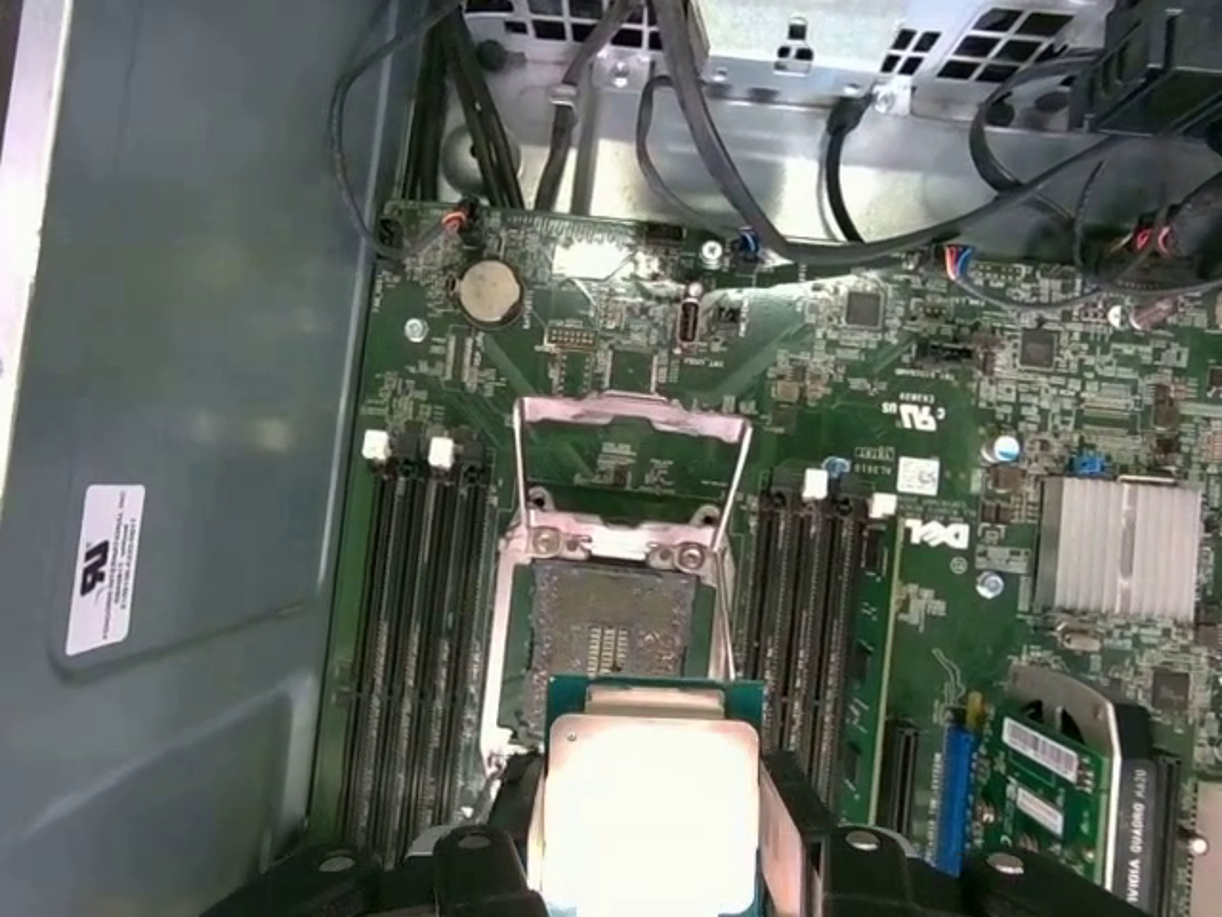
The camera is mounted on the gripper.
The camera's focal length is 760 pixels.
1. How long is the white sticker @ (104, 581) in actual size?
3.0cm
2. Please compare the white sticker @ (104, 581) and the motherboard @ (655, 449) and say which is nearer to the camera.
The white sticker
